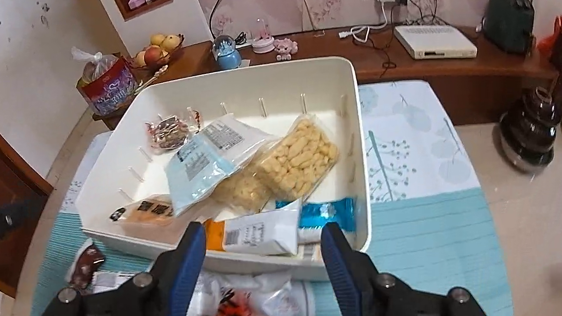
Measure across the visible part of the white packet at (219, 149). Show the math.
Actual span ≈ 11.6 cm
Opposite edges: (169, 192), (248, 125)
Apparent span = √((248 - 169)² + (192 - 125)²) = 104 px
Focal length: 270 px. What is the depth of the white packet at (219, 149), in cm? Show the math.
Distance from the camera = focal length · actual span / apparent span = 270 · 11.6 / 104 = 30.1 cm
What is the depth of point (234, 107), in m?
0.39
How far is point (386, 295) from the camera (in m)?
0.07
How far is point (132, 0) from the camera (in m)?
1.01
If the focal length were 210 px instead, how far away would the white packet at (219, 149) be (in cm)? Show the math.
Distance from the camera = focal length · actual span / apparent span = 210 · 11.6 / 104 = 23.4 cm
